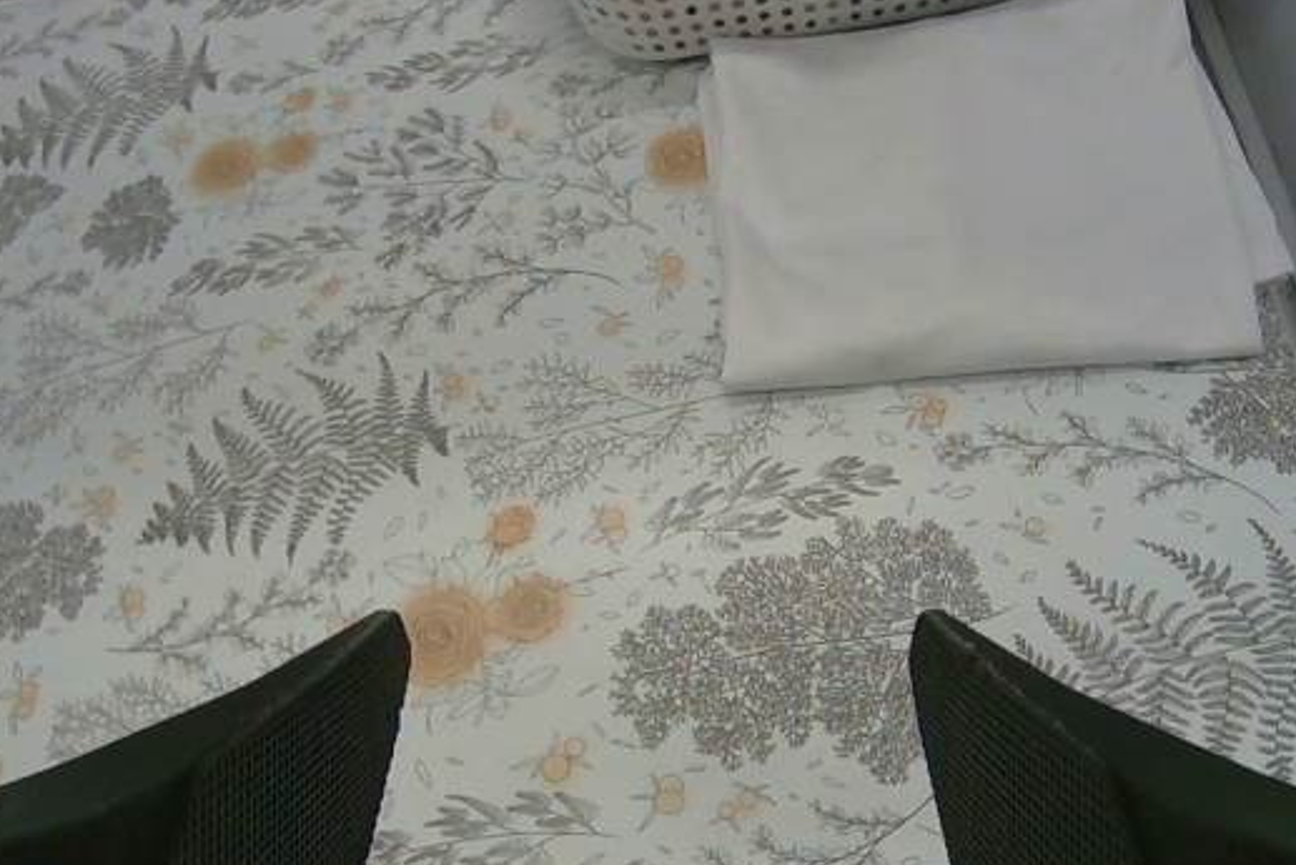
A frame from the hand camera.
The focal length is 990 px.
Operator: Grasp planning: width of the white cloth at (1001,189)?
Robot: About 23.0 cm.
